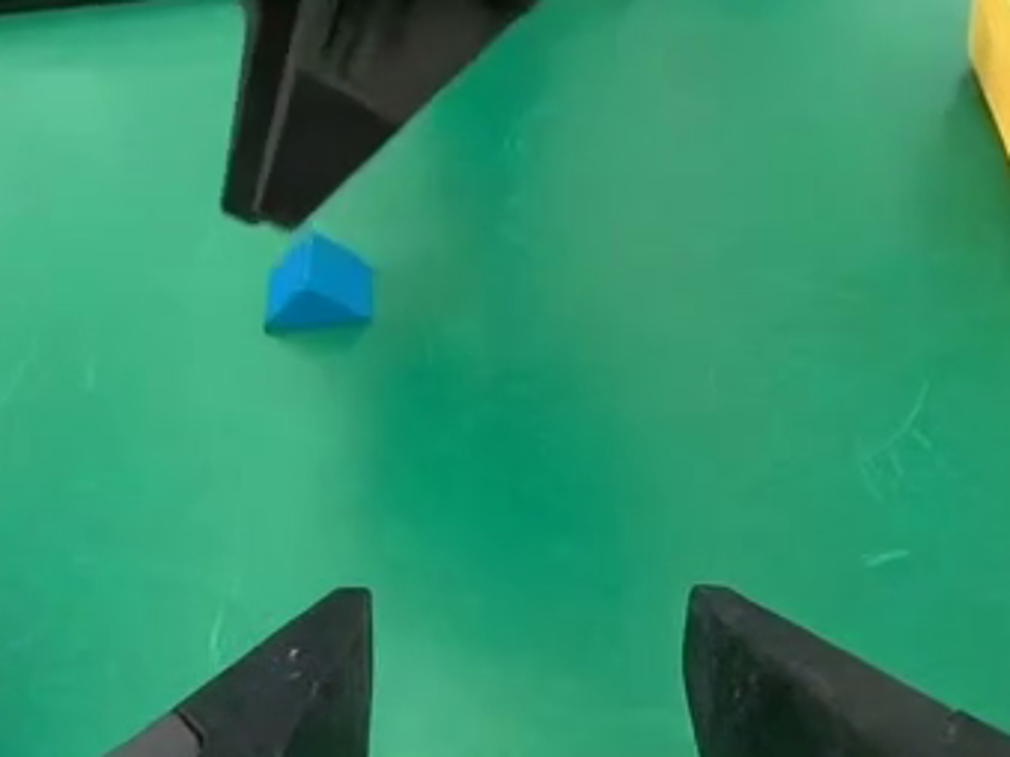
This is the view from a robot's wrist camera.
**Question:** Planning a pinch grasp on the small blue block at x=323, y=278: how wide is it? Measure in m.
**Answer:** 0.035

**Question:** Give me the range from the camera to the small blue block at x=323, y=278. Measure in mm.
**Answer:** 344

